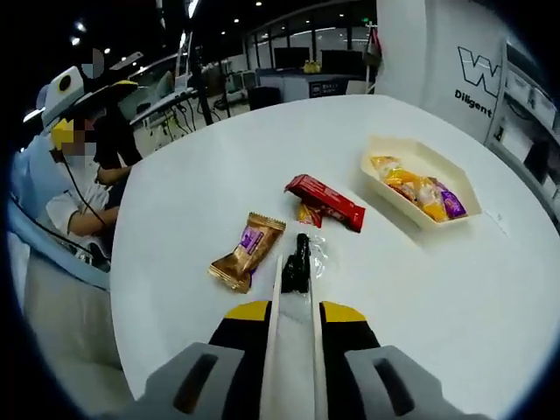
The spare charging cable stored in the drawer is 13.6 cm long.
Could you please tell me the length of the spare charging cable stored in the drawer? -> 13.6 cm
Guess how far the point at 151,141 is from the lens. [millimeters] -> 2599 mm
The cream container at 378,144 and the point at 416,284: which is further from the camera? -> the cream container at 378,144
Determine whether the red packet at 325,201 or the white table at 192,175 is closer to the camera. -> the red packet
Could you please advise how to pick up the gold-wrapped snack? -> Grip it gently around the middle
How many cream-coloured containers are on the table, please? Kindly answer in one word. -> One
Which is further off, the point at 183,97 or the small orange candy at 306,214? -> the point at 183,97
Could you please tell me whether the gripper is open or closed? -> Mostly closed
